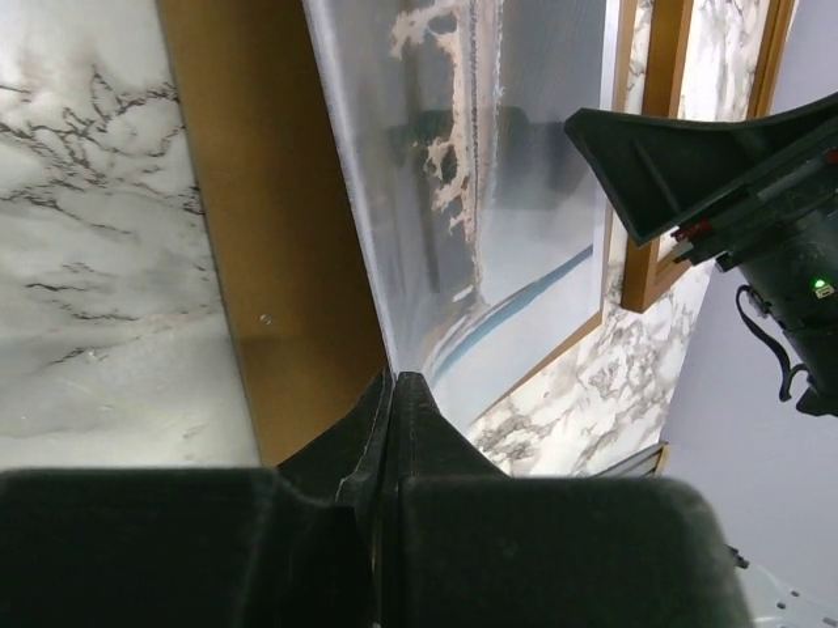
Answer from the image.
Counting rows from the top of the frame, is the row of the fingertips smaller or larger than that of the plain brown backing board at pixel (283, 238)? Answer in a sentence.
The row number is larger for the fingertips.

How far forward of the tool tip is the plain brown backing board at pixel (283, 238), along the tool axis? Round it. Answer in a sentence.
Along the gripper's pointing direction, the plain brown backing board at pixel (283, 238) lies ahead of the fingertips by 6 cm.

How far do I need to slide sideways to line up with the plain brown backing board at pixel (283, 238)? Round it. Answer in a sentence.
To be in line with the plain brown backing board at pixel (283, 238), the fingertips should slide 4 cm left.

